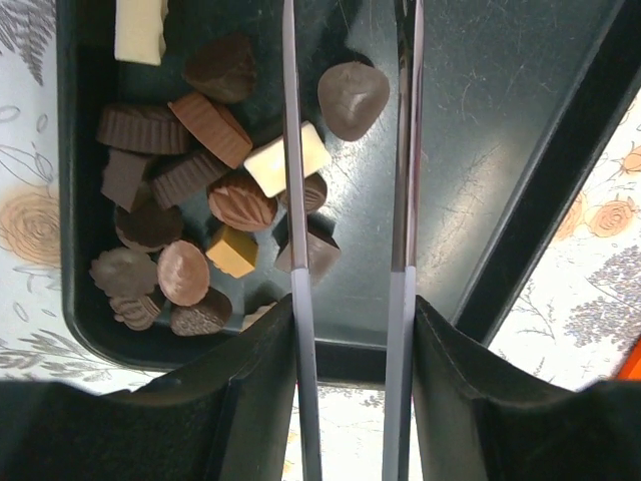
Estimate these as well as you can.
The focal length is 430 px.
> If one sentence says the chocolate near <219, 72> is not left of centre and another says the chocolate near <219, 72> is not right of centre, which sentence is correct, the first or the second?
The second
> Would nudging the camera rightward bring the black tray near <538, 64> closer to the middle of the view?
Yes
